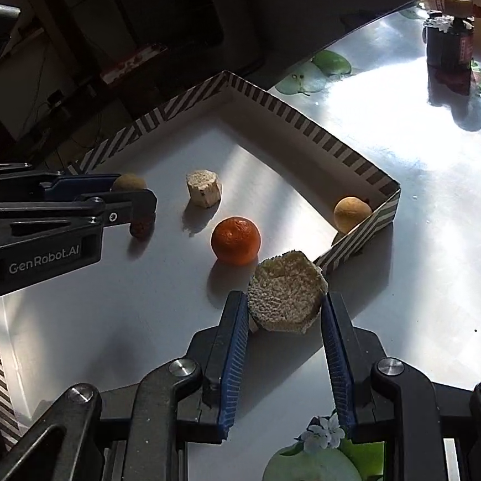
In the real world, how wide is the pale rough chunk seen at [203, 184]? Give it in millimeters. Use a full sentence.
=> A grasp on the pale rough chunk seen at [203, 184] requires a jaw opening of about 26 millimeters.
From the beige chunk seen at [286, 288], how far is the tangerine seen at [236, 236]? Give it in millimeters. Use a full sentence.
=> distance from the beige chunk seen at [286, 288] to the tangerine seen at [236, 236] is roughly 102 millimeters
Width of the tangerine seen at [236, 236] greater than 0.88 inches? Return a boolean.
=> true
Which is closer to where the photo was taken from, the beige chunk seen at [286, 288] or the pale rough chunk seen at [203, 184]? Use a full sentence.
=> Depth-wise, of the beige chunk seen at [286, 288] and the pale rough chunk seen at [203, 184], the nearer is the beige chunk.
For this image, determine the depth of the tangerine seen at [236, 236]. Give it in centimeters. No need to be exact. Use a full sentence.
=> The distance between the lens and the tangerine seen at [236, 236] is 22 centimeters.
